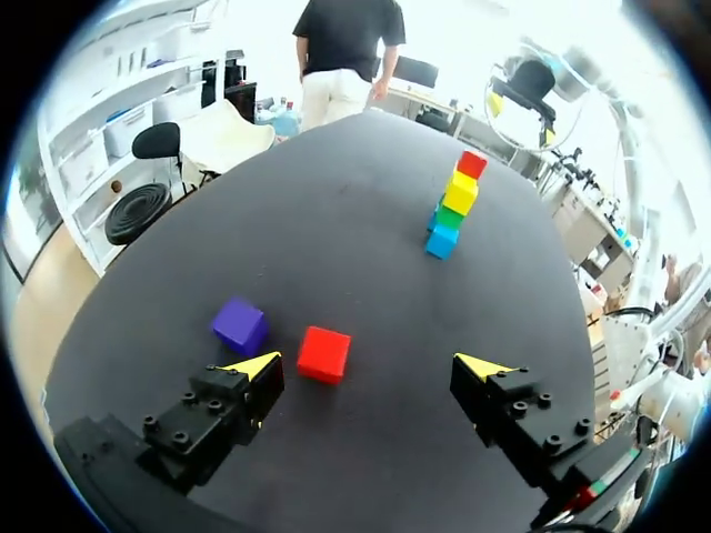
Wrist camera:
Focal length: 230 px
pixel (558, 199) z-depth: 168.9 centimeters
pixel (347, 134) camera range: 48.0 centimeters
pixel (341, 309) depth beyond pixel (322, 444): 7.6 centimeters
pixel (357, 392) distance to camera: 16.4 centimeters
